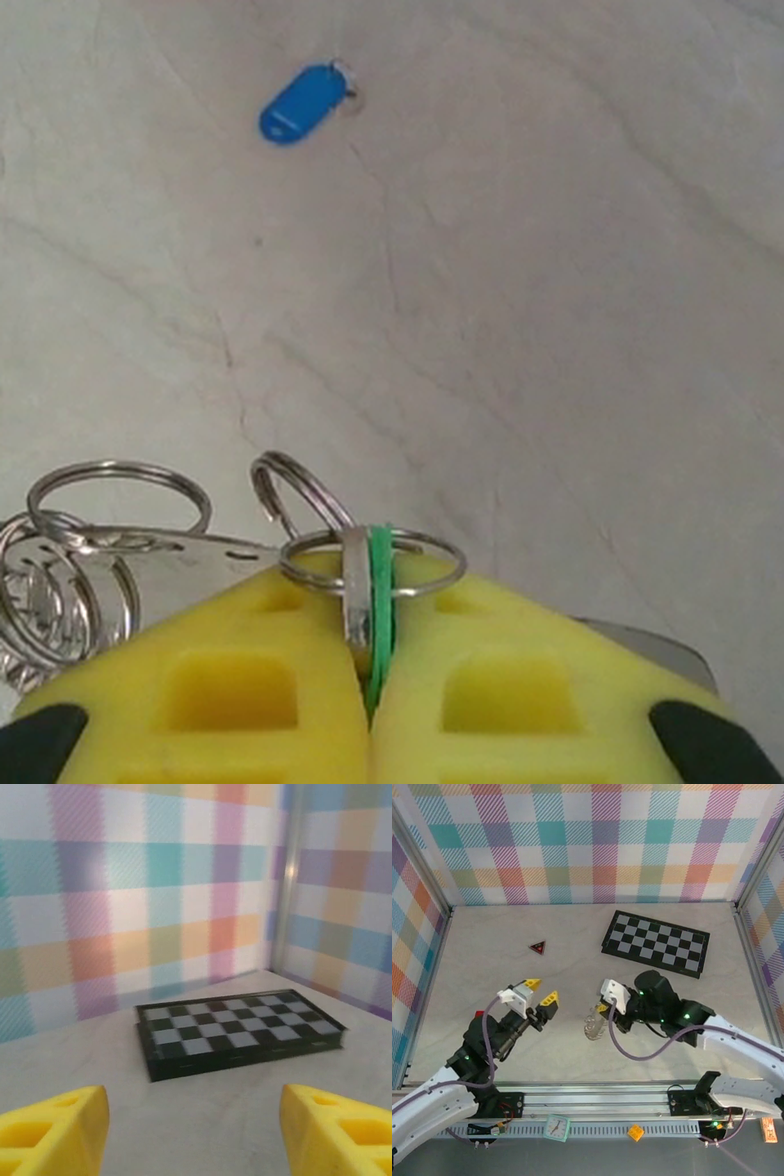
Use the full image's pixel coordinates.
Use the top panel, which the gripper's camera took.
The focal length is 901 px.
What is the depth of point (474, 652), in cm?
7.1
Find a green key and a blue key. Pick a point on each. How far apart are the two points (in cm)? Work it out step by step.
Green key: at (383, 583), depth ≈ 8.1 cm
Blue key: at (302, 106), depth ≈ 39.2 cm
Offset across the image ≈ 10.3 cm
Depth offset = 39.2 - 8.1 = 31.1 cm
Total distance = √(offset across the image² + depth offset²) = √(10.3² + 31.1²) = 32.8 cm
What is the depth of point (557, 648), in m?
0.07
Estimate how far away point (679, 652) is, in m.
0.29
